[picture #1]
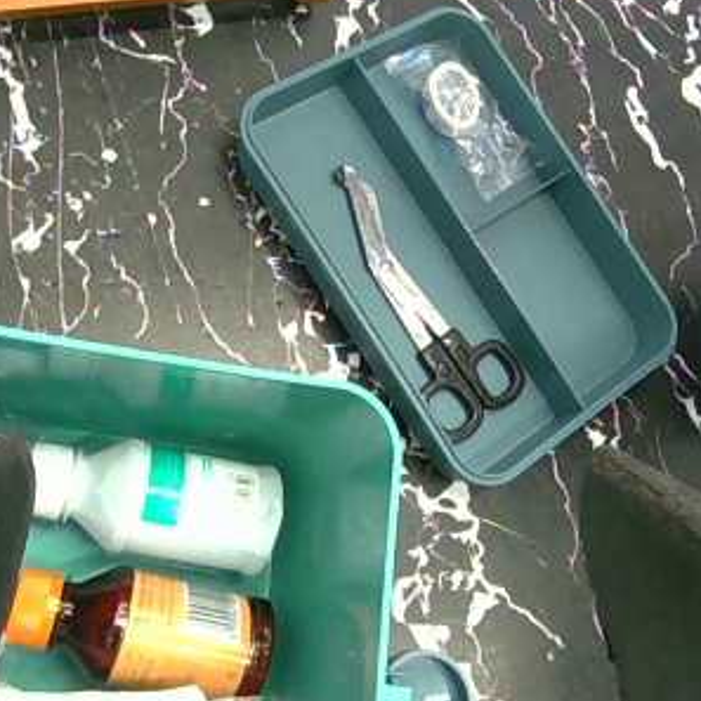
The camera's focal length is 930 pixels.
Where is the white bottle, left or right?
Left.
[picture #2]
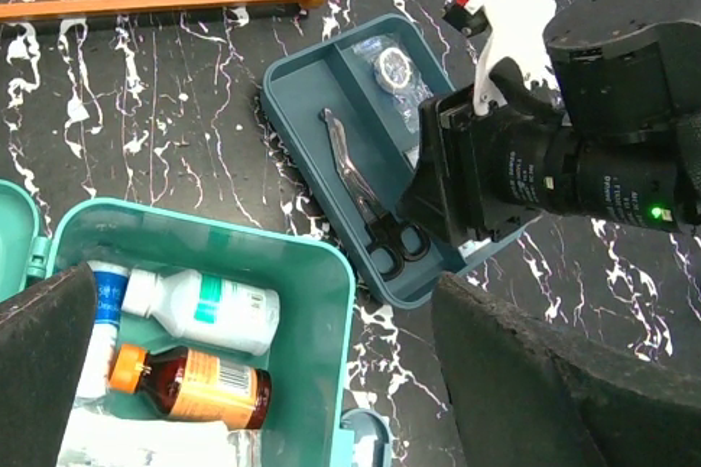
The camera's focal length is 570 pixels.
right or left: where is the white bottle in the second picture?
Left.
